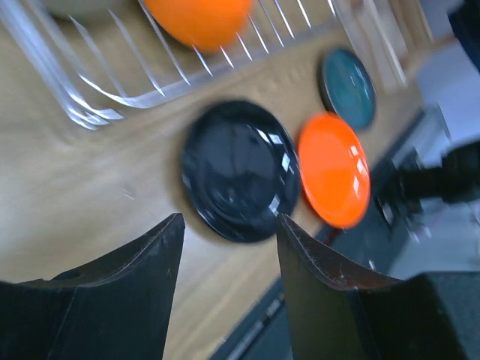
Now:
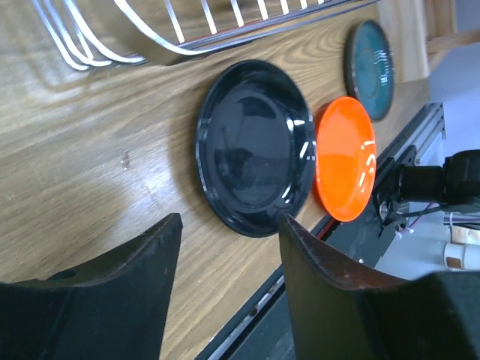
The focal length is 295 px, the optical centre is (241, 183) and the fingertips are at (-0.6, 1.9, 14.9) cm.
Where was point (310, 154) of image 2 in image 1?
[293, 167]
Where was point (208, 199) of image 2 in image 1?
[203, 217]
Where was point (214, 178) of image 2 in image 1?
[206, 199]
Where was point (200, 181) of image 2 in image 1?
[193, 202]
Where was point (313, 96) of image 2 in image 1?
[291, 118]
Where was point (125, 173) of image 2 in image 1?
[129, 203]
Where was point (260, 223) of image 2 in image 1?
[254, 232]
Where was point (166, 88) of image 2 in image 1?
[158, 132]
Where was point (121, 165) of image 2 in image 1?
[125, 197]
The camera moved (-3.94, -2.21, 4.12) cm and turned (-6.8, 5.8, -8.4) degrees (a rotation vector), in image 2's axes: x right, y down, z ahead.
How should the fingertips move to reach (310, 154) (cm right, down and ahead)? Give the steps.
Same point in image 1: (293, 167)
Lens distortion: small
Corrected for the turn = (293, 167) rotated by (6.8, -5.8, 8.4) degrees = (267, 138)
Parallax in x = 267 - 310 = -43 px
Pixels from centre = 267 - 241 = 26 px
Depth = (focal length * move right - pixels from centre * move ahead) / parallax = (295 * (-3.94) - 26 * 4.12) / (-43) = (-1162.3 - 107.12) / (-43) = -1269.42 / (-43) = 29.5 cm
Right of the camera = (x - centre x) * depth / focal length = (310 - 241) * 29.5 / 295 = 6.9 cm
Down from the camera = (y - centre y) * depth / focal length = (154 - 183) * 29.5 / 295 = -2.9 cm
From the fingertips = (right, down, depth) - fingertips = (6.9, -2.9, 29.5) - (-0.6, 1.9, 14.9) = (7.5, -4.8, 14.6) cm
Would closing now pinch that exact spot? no
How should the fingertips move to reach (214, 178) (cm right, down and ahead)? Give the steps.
Same point in image 1: (206, 199)
Lens distortion: small
Corrected for the turn = (206, 199) rotated by (6.8, -5.8, 8.4) degrees = (176, 156)
Parallax in x = 176 - 214 = -38 px
Pixels from centre = 176 - 241 = -65 px
Depth = (focal length * move right - pixels from centre * move ahead) / parallax = (295 * (-3.94) - (-65) * 4.12) / (-38) = (-1162.3 - (-267.8)) / (-38) = -894.5 / (-38) = 23.5 cm
Right of the camera = (x - centre x) * depth / focal length = (214 - 241) * 23.5 / 295 = -2.2 cm
Down from the camera = (y - centre y) * depth / focal length = (178 - 183) * 23.5 / 295 = -0.4 cm
From the fingertips = (right, down, depth) - fingertips = (-2.2, -0.4, 23.5) - (-0.6, 1.9, 14.9) = (-1.6, -2.3, 8.6) cm
Would closing now pinch that exact spot? no
